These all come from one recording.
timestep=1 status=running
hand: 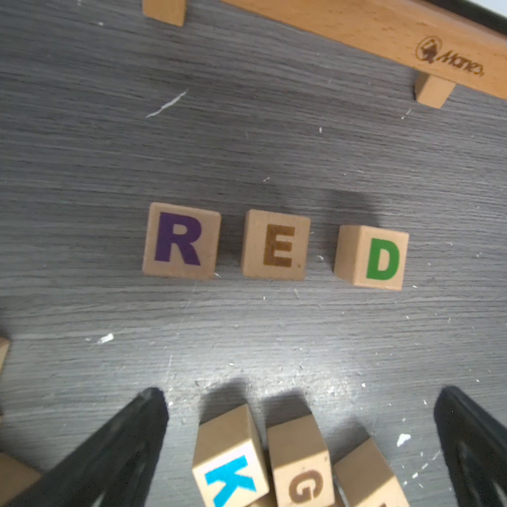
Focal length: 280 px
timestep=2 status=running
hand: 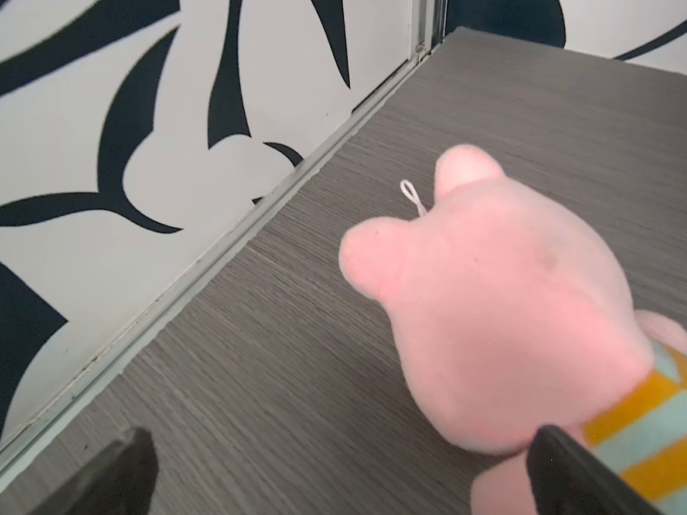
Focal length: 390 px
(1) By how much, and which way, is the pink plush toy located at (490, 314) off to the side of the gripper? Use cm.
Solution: right by 5.7
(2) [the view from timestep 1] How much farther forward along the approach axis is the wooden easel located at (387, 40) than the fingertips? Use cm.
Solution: 8.4
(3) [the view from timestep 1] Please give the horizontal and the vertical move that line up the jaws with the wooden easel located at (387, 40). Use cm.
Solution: right by 4.0; up by 10.6
